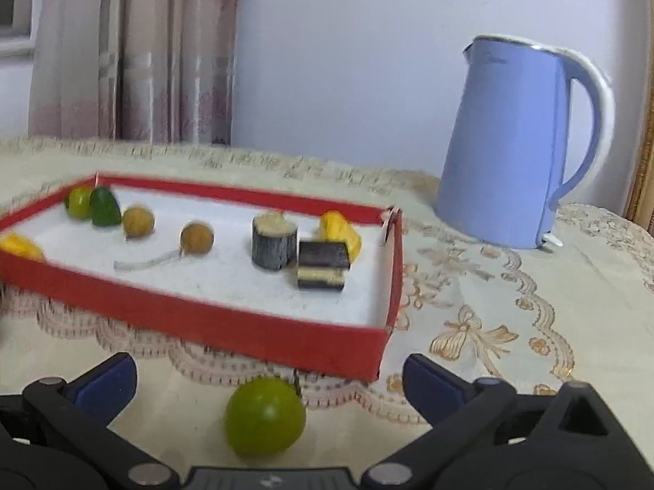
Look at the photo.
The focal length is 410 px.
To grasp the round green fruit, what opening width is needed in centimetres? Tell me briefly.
Approximately 3.5 cm.
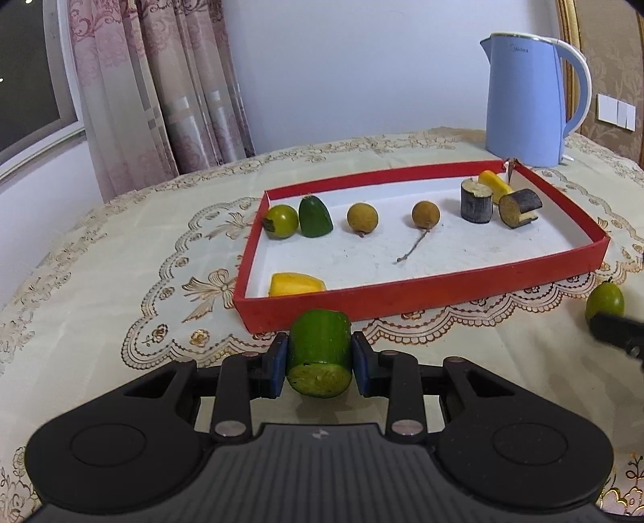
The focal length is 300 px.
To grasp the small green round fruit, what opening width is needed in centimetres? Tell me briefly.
Approximately 3.5 cm.
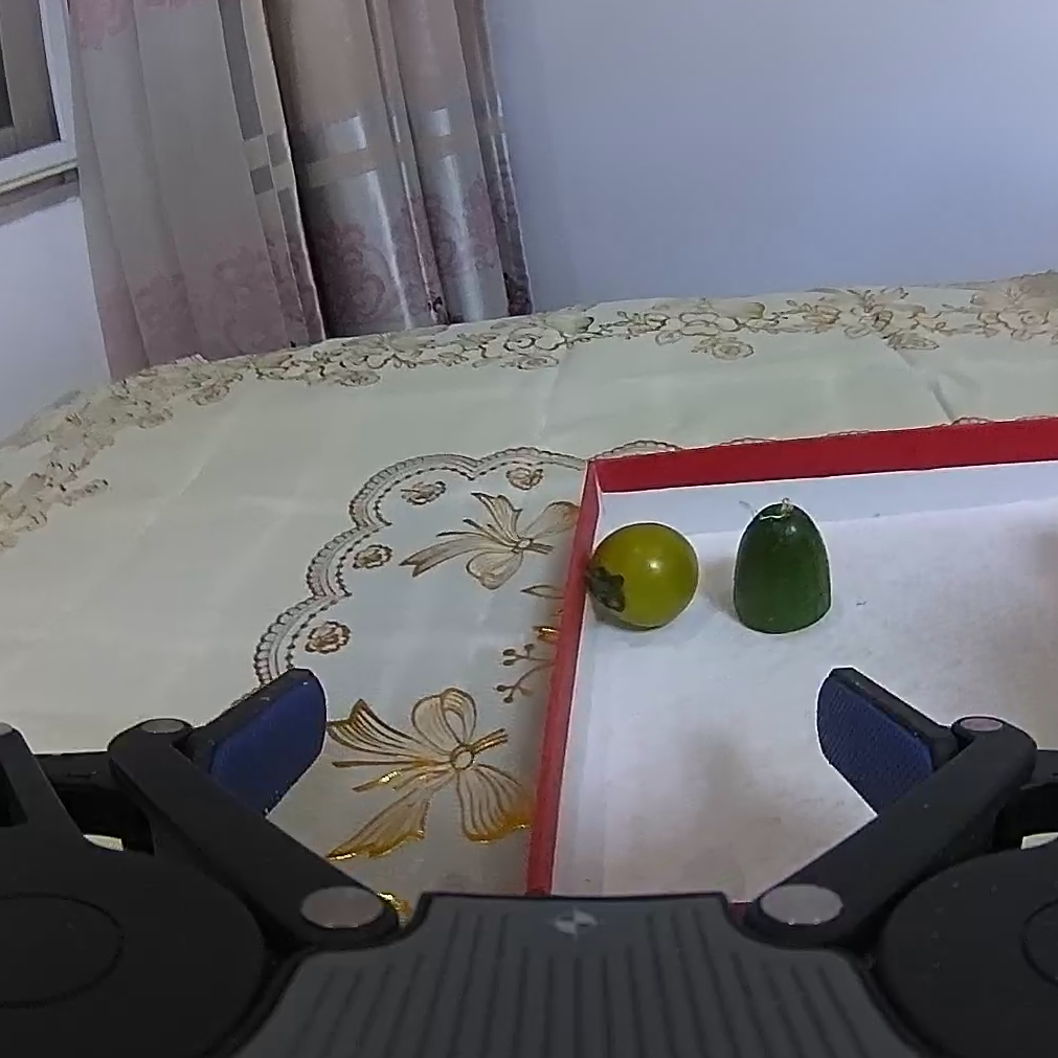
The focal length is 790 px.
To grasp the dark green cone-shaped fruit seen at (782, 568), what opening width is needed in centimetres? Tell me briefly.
Approximately 3.0 cm.
